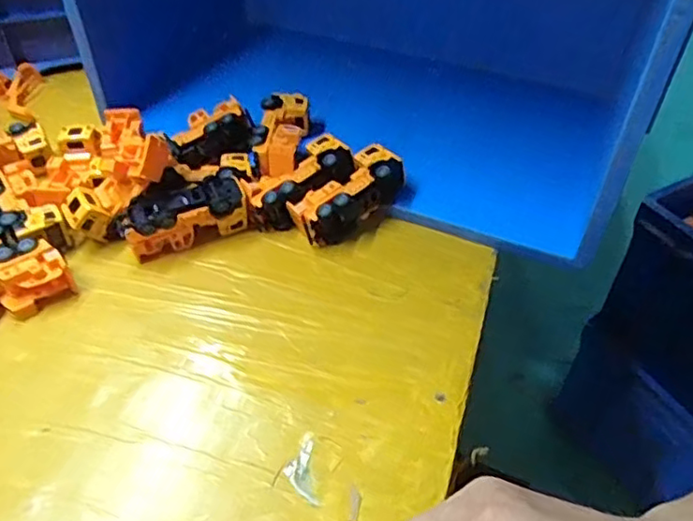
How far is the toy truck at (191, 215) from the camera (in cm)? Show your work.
Edges: (125, 240), (246, 195)
Physical size ≈ 11.1 cm
Size in the image = sqrt((246 - 125)^2 + (240 - 195)^2) = 129 px
Focal length ≈ 610 px
Depth = focal length * physical size / size in the image = 610 * 11.1 / 129 = 52.5 cm
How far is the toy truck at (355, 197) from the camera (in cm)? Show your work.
Edges: (303, 232), (401, 158)
Physical size ≈ 10.8 cm
Size in the image = sqrt((401 - 303)^2 + (232 - 158)^2) = 123 px
Depth = focal length * physical size / size in the image = 610 * 10.8 / 123 = 53.6 cm
